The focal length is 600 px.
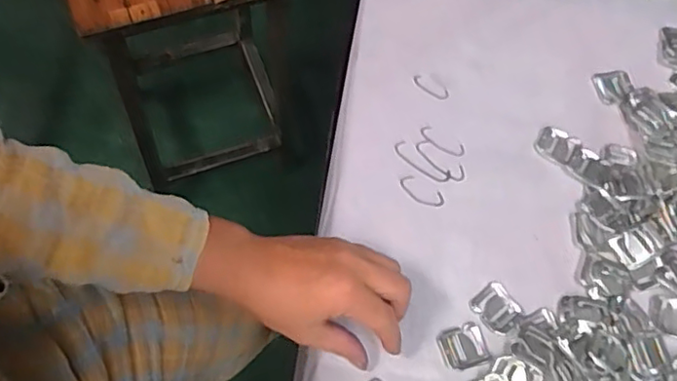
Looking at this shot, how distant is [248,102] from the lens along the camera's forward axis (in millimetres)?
1448

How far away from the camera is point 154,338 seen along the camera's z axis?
553 millimetres

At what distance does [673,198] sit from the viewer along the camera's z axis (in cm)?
50.8

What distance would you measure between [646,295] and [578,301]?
0.195 ft

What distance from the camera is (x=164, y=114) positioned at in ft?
4.57

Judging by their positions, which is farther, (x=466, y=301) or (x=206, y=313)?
(x=206, y=313)

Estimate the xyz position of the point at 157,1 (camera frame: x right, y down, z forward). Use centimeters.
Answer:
(-22.8, -23.7, 73.1)

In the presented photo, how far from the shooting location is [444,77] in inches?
21.44

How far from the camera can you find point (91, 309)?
50.1cm

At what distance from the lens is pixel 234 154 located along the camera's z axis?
118.8 centimetres

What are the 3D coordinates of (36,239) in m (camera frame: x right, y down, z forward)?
(-0.190, 0.031, 0.363)

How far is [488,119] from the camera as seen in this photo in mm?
533

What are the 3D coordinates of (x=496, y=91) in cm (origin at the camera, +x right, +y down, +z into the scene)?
(14.0, -8.9, 54.3)

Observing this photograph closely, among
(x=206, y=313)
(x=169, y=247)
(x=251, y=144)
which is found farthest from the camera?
(x=251, y=144)

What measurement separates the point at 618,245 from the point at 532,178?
0.275 feet

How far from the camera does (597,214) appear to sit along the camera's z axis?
50.8cm

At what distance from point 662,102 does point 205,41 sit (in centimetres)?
94.1

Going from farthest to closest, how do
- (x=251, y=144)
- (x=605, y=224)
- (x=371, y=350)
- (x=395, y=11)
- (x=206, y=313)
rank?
(x=251, y=144) → (x=206, y=313) → (x=395, y=11) → (x=605, y=224) → (x=371, y=350)

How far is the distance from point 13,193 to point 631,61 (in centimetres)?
52.8

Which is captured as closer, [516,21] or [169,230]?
[169,230]

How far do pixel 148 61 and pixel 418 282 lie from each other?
0.97m

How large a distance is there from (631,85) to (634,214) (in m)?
0.13

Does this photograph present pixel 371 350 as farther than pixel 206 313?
No
